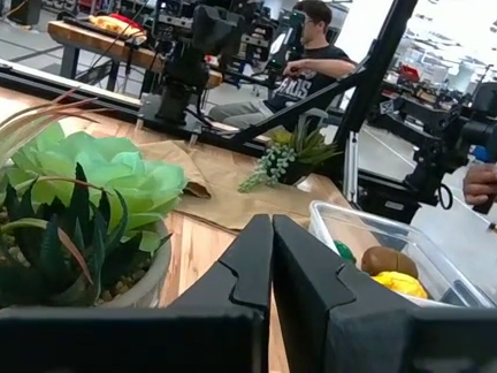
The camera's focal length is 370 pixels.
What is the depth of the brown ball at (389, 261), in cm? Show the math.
Real size ≈ 6.2 cm
Endpoints: (361, 260), (414, 263)
Size in the image = √((414 − 361)² + (263 − 260)²) = 53 px
Distance from the camera = focal length × real size ÷ size in the image = 370 × 6.2 ÷ 53 = 43.3 cm
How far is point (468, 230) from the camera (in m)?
3.73
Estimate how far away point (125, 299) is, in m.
0.15
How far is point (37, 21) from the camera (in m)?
4.85
